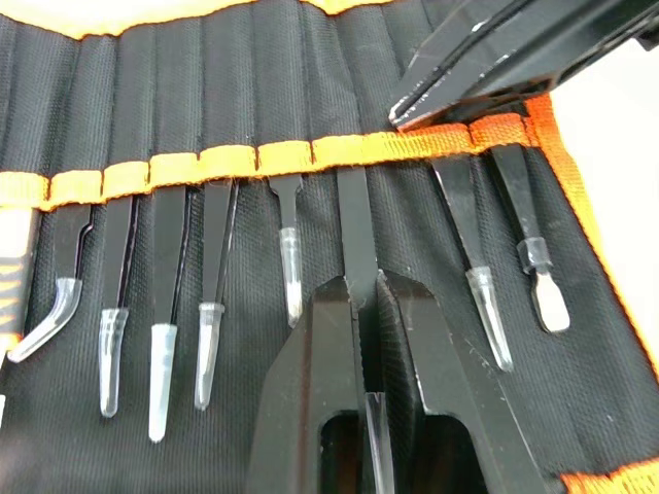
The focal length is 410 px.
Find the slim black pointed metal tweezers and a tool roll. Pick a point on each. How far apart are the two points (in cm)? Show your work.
Slim black pointed metal tweezers: at (451, 170), depth ~ 11.5 cm
Tool roll: at (250, 93), depth ~ 12.4 cm
Offset in the image plane ~ 6.4 cm
Depth offset = 12.4 - 11.5 = 0.9 cm
Total distance = sqrt(offset in the image plane**2 + depth offset**2) = sqrt(6.4**2 + 0.9**2) = 6.5 cm
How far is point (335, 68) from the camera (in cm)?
13.1
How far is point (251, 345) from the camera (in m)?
0.101
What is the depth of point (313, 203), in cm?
11.5
